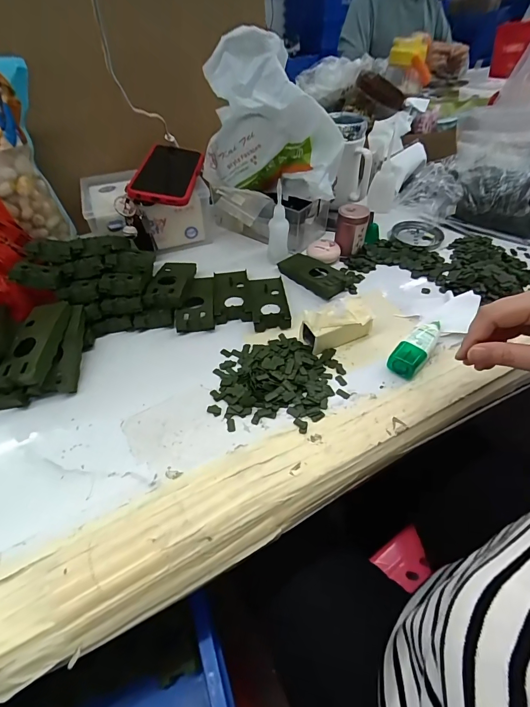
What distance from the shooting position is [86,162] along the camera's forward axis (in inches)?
24.26

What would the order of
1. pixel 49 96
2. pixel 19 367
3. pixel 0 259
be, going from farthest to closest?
pixel 49 96 > pixel 0 259 > pixel 19 367

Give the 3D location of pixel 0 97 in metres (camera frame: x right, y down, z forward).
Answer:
(-0.310, -0.301, 0.429)

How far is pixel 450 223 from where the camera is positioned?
608mm

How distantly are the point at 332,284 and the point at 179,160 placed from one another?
355mm

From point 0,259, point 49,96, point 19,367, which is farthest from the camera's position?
point 49,96

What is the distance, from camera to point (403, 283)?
512 mm

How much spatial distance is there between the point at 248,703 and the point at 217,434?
25.63 inches

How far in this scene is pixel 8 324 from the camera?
0.40 meters

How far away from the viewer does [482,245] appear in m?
0.57

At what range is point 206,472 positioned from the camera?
320 millimetres

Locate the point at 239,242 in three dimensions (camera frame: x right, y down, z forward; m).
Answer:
(-0.042, -0.184, 0.607)

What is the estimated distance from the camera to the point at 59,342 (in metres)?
0.39

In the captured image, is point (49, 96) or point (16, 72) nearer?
point (16, 72)

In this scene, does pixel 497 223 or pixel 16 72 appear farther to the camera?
pixel 497 223

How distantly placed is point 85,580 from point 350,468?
226mm

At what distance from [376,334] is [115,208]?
1.254ft

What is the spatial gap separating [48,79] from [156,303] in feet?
1.23

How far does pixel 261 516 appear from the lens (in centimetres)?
29.7

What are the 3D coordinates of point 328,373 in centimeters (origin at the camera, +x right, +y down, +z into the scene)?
(6.9, 2.2, 40.1)

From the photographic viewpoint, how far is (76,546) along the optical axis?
28.4cm

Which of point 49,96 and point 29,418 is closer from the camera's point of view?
point 29,418

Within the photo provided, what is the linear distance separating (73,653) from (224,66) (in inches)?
22.44
